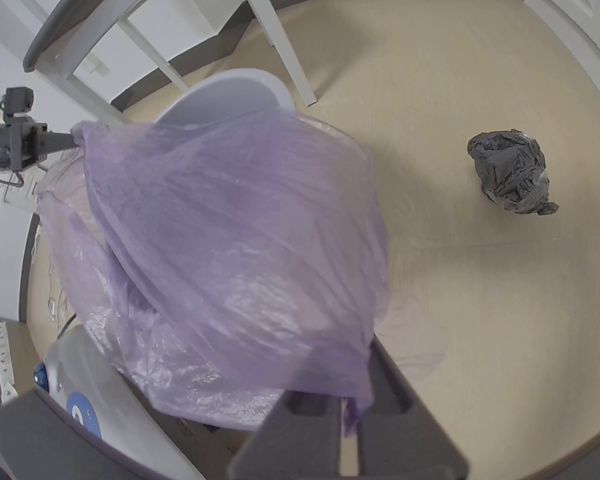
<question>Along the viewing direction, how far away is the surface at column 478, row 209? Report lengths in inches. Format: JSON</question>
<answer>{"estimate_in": 10.6}</answer>
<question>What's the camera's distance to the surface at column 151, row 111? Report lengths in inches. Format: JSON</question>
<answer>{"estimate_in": 31.8}</answer>
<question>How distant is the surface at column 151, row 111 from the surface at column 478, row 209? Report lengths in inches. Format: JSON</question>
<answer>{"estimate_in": 45.8}</answer>
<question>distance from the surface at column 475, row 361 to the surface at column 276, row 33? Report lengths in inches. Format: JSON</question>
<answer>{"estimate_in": 23.0}</answer>
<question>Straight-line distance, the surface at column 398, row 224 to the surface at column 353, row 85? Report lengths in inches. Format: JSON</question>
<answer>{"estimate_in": 13.0}</answer>
